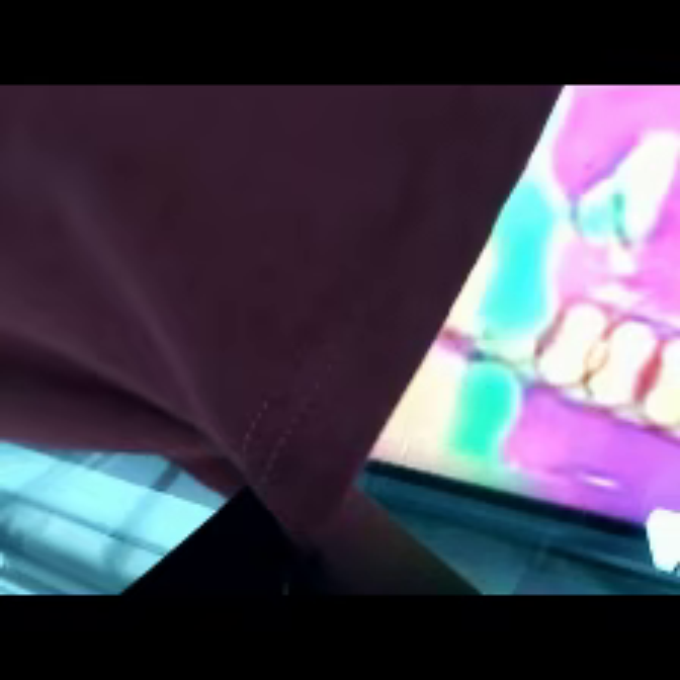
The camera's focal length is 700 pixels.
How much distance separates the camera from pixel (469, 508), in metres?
0.262 m.
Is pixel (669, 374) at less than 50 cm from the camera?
Yes.
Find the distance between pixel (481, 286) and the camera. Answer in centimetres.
22.0 cm.
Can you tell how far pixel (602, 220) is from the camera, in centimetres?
19.2 cm.
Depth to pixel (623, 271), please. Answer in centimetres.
19.5 cm.
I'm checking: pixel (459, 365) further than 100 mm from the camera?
Yes.
